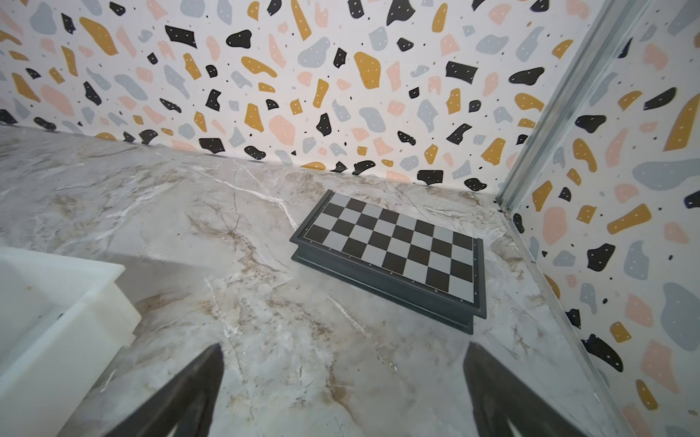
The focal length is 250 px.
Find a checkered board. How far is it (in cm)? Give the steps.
Location: (424, 257)
Opposite edges: (301, 226), (483, 285)
Apparent span = sqrt((483 - 301)**2 + (285 - 226)**2) = 191 px
Physical span ~ 24.4 cm
Depth = focal length * physical span / apparent span = 250 * 24.4 / 191 = 31.9 cm
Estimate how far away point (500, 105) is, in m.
0.443
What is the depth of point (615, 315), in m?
0.317
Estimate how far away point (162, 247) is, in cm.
34.4
